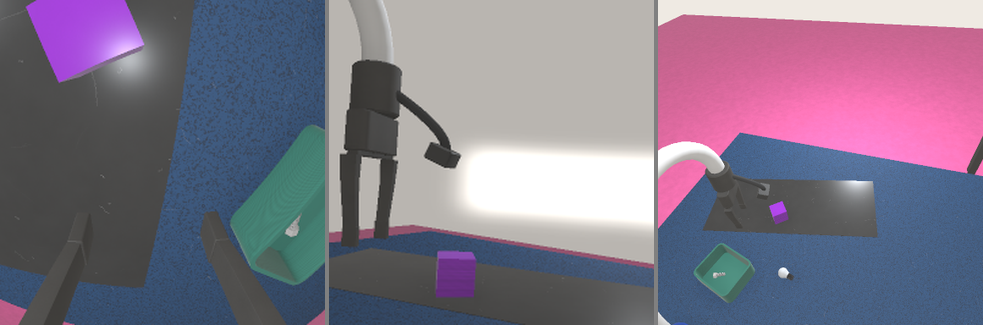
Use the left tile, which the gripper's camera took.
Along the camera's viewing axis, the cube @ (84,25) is 4.0 in out.
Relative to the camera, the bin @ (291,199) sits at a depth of 7.0 in.
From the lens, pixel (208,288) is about 11.4 in away.
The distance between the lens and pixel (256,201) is 8.4 in.
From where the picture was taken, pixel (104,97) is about 6.7 in away.
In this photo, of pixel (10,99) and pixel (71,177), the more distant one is pixel (71,177).
